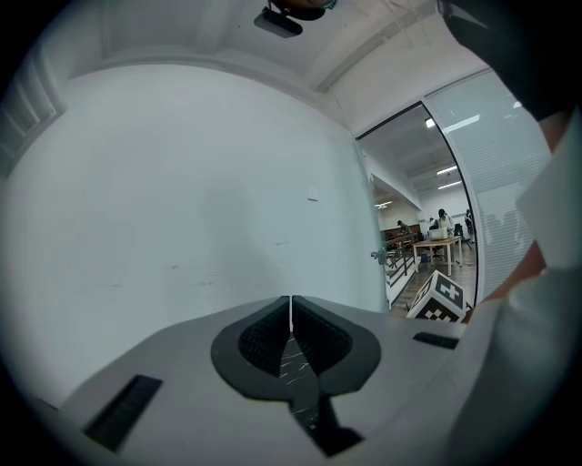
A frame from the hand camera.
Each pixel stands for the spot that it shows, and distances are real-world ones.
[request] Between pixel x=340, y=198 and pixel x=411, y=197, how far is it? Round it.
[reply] ~530 centimeters
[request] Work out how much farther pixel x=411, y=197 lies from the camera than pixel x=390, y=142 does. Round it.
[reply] About 163 centimeters.
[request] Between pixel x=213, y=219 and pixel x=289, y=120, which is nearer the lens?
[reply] Pixel x=213, y=219 is closer to the camera.
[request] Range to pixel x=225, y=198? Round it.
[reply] Roughly 60 centimeters.
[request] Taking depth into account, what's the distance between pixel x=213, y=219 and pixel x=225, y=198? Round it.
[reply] Around 12 centimeters, point to point.
